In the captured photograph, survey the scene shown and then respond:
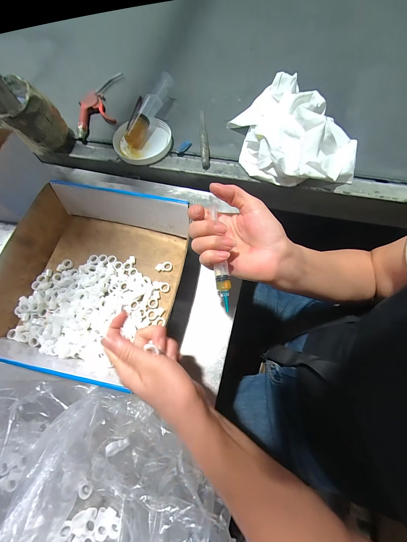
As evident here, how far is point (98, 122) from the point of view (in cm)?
54.3

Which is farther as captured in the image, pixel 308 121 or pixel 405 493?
pixel 308 121

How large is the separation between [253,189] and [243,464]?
1.433ft

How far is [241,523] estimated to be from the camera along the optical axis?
193 millimetres

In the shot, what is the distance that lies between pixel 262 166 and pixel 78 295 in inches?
16.55

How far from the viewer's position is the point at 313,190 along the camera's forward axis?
0.435m

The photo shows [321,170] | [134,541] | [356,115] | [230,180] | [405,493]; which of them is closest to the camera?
[405,493]

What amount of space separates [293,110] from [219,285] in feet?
1.400

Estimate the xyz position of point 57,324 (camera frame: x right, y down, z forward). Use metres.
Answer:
(-0.236, 0.087, 0.351)

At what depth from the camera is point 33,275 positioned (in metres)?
0.401

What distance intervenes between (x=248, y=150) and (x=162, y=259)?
11.49 inches

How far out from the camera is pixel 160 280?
0.401m

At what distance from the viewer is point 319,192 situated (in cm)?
43.4

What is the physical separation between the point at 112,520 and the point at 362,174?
2.319ft

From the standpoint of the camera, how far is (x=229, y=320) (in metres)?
0.371

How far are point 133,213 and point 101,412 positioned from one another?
1.064ft

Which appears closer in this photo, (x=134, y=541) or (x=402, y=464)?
(x=402, y=464)

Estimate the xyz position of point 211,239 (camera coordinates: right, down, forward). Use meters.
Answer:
(0.008, -0.033, 0.231)

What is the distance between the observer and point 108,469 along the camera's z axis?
0.290 metres

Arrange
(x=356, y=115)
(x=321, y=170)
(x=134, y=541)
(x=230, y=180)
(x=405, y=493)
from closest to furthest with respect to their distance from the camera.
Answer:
(x=405, y=493), (x=134, y=541), (x=321, y=170), (x=230, y=180), (x=356, y=115)

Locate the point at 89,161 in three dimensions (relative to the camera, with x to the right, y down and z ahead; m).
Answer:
(-0.266, -0.257, 0.507)

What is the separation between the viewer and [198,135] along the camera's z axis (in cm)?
50.2
